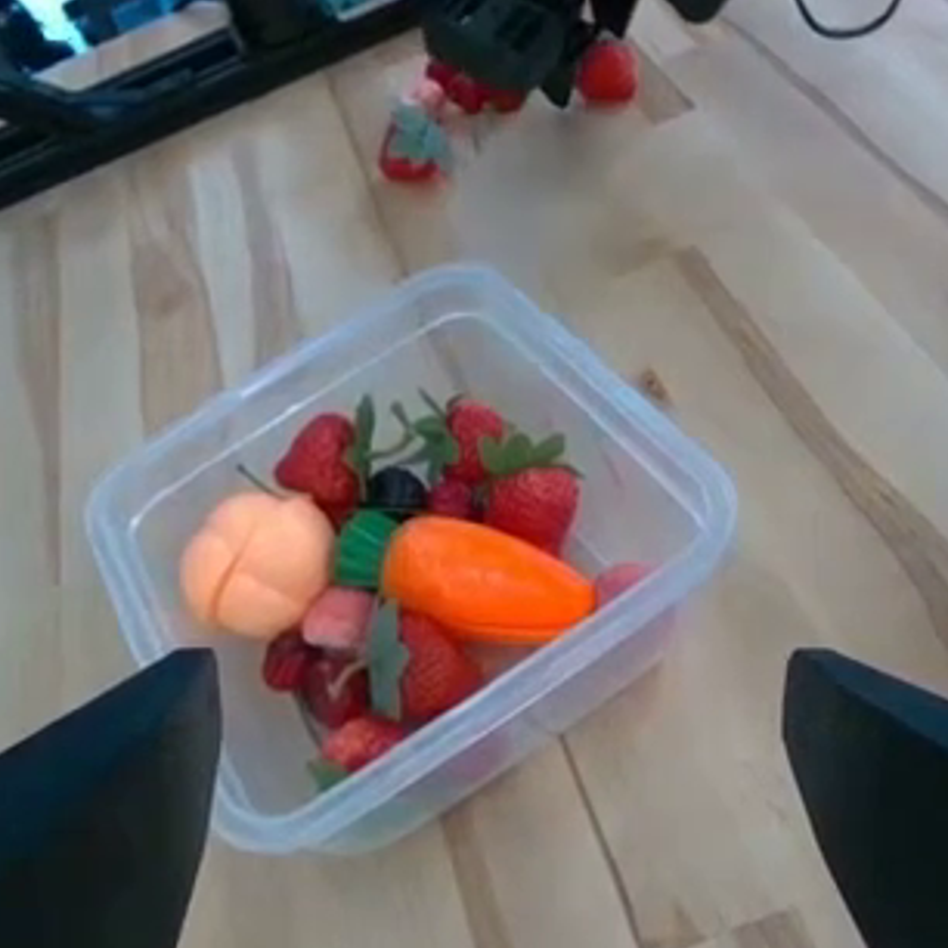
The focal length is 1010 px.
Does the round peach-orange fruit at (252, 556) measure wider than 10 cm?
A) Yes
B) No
B
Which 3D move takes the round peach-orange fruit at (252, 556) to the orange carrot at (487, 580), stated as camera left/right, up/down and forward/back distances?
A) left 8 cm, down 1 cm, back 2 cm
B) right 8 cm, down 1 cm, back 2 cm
B
